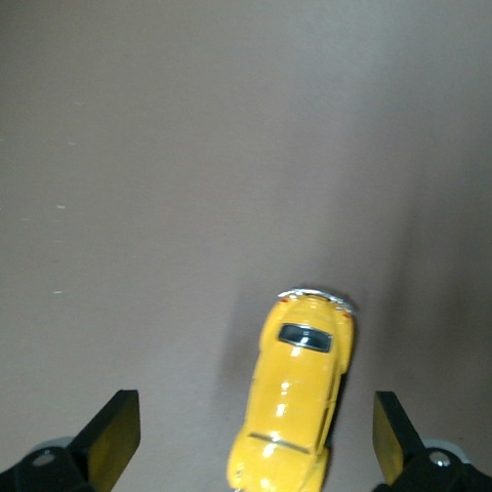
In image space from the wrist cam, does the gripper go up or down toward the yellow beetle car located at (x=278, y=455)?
down
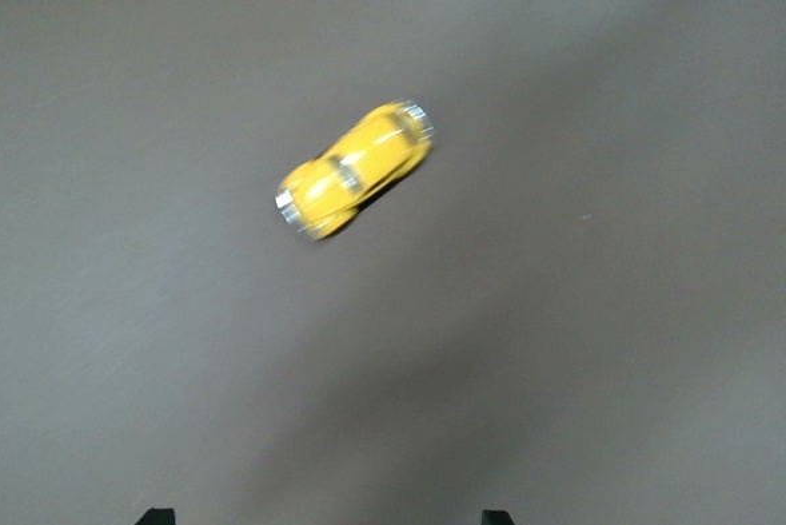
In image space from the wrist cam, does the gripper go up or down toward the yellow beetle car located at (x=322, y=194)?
up
